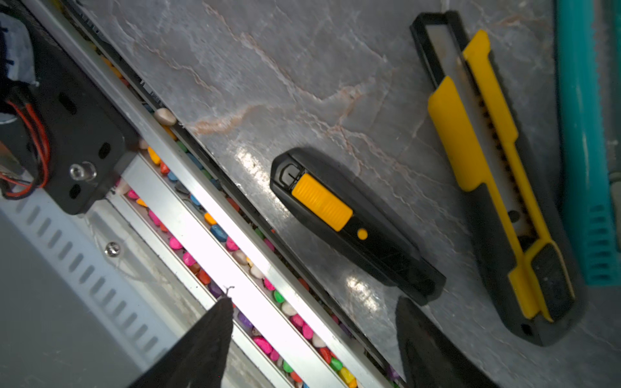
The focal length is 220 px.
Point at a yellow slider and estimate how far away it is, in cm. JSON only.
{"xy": [322, 202], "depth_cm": 11.1}
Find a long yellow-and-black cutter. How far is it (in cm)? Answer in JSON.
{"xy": [497, 188], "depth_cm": 10.2}
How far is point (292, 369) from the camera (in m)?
0.15
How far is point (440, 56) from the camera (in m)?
0.10
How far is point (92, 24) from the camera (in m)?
0.14
